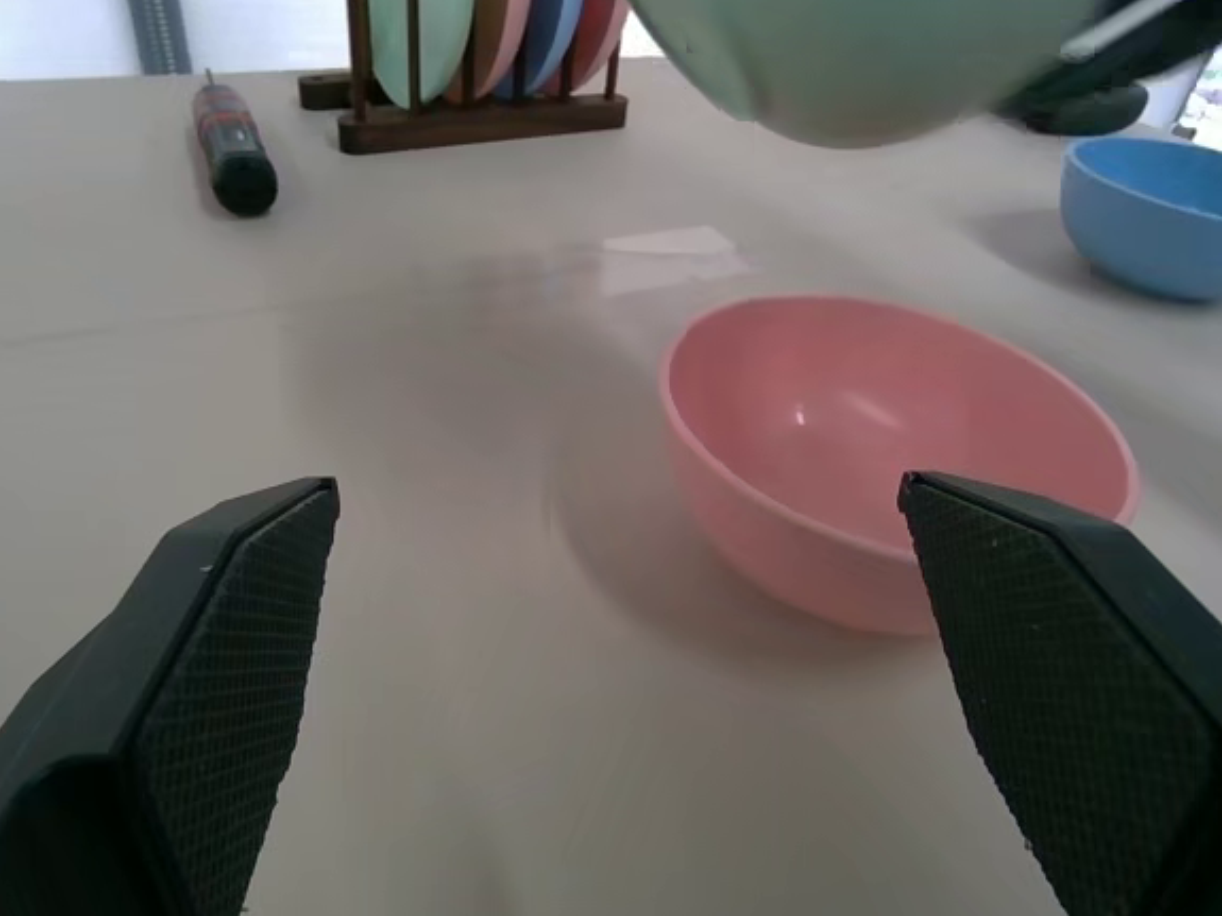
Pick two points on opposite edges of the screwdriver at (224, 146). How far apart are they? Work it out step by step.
True size ≈ 3.3 cm
Edge pixels: (205, 154), (258, 133)
Size in pixels = √((258 - 205)² + (154 - 133)²) = 57 px
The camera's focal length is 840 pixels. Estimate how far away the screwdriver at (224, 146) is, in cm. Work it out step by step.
Distance = focal length × true size / size in pixels = 840 × 3.3 / 57 = 48.6 cm
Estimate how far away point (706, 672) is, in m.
0.236
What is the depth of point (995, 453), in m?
0.276
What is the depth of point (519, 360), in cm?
36.8
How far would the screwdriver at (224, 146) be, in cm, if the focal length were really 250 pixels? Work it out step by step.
Distance = focal length × true size / size in pixels = 250 × 3.3 / 57 = 14.5 cm
